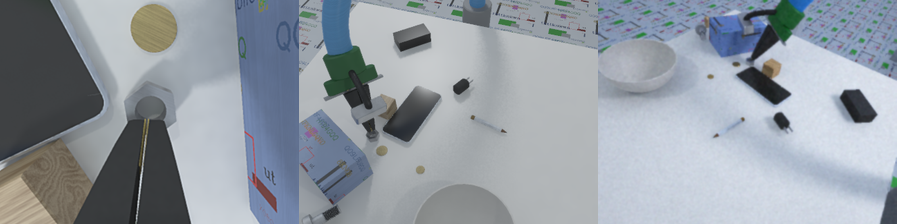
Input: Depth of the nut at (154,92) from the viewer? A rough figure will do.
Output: Somewhere near 11 cm.
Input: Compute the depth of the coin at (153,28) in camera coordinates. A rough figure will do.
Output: Depth: 11 cm.
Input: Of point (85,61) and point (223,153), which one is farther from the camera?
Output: point (223,153)
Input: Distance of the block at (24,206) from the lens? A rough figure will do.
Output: Roughly 9 cm.
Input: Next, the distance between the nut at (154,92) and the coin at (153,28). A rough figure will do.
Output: 3 cm or so.
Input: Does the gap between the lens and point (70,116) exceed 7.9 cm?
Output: Yes
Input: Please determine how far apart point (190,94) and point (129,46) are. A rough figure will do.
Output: Best guess: 4 cm.
